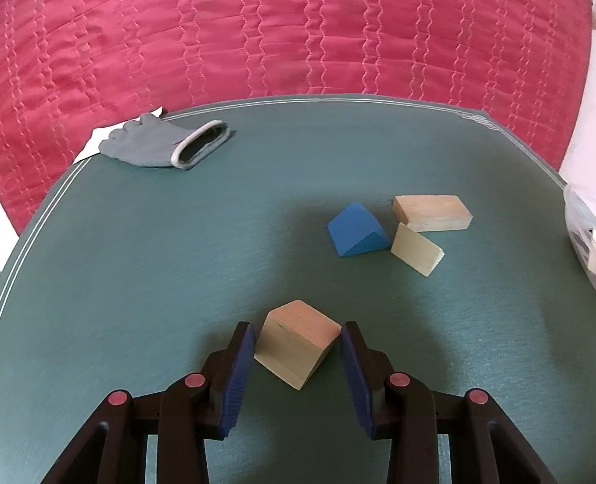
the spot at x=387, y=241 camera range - 168 mm.
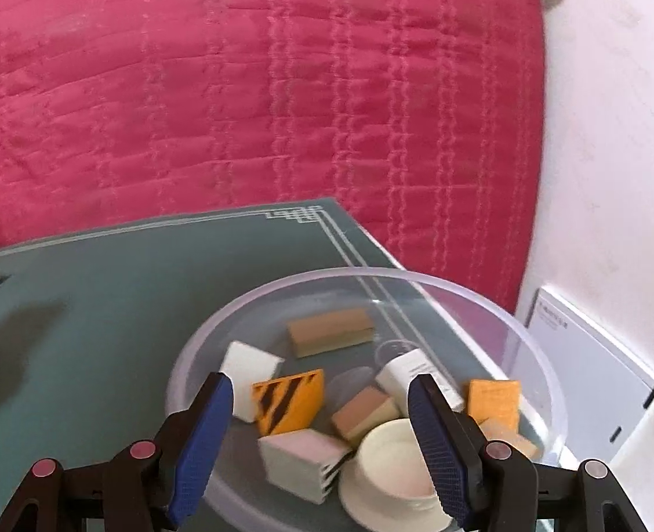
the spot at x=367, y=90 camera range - 549 mm.
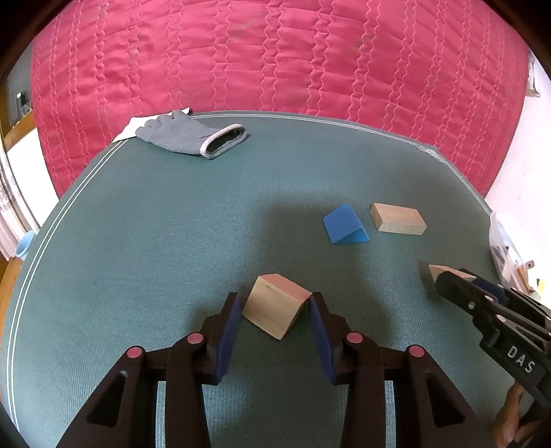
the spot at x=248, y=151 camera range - 261 mm.
